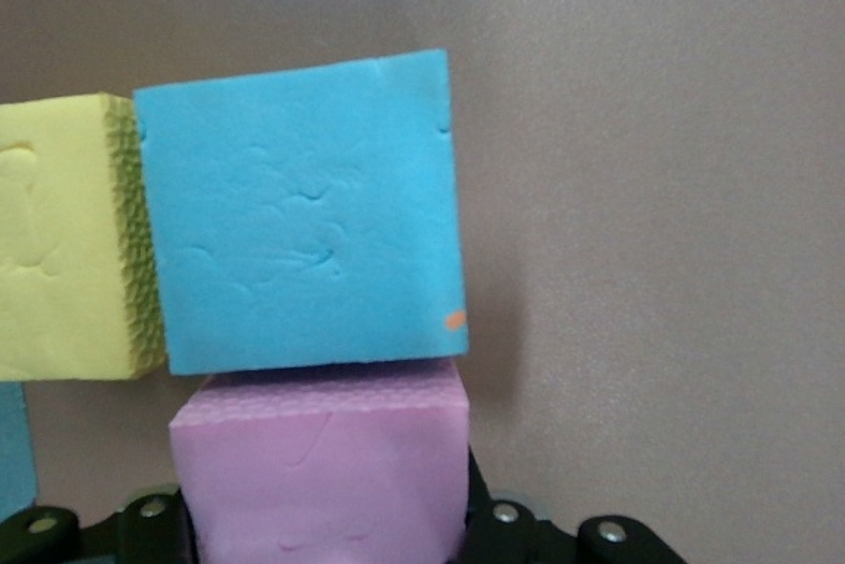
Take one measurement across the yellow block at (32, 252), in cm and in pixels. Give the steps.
Real size ≈ 5.7 cm
Edge pixels: (29, 103), (36, 379)
Size in pixels = sqrt((36 - 29)^2 + (379 - 103)^2) = 276 px
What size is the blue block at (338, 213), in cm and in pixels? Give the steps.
Real size ≈ 5.9 cm
Edge pixels: (153, 234), (455, 201)
Size in pixels = sqrt((455 - 153)^2 + (234 - 201)^2) = 304 px
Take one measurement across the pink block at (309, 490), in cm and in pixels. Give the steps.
Real size ≈ 5.7 cm
Edge pixels: (185, 498), (467, 481)
Size in pixels = sqrt((467 - 185)^2 + (498 - 481)^2) = 283 px
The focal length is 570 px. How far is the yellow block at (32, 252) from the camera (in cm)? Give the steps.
Depth = focal length * real size / size in pixels = 570 * 5.7 / 276 = 11.8 cm
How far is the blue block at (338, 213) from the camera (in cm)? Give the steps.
Depth = focal length * real size / size in pixels = 570 * 5.9 / 304 = 11.1 cm
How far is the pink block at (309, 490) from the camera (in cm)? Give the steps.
Depth = focal length * real size / size in pixels = 570 * 5.7 / 283 = 11.5 cm
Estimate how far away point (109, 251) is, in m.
0.115
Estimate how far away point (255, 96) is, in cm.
10.5
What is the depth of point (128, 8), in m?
0.166
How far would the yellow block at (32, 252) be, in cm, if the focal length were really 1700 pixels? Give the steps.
Depth = focal length * real size / size in pixels = 1700 * 5.7 / 276 = 35.1 cm
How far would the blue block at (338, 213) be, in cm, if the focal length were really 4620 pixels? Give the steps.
Depth = focal length * real size / size in pixels = 4620 * 5.9 / 304 = 89.7 cm
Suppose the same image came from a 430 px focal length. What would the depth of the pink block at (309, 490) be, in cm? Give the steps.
Depth = focal length * real size / size in pixels = 430 * 5.7 / 283 = 8.7 cm
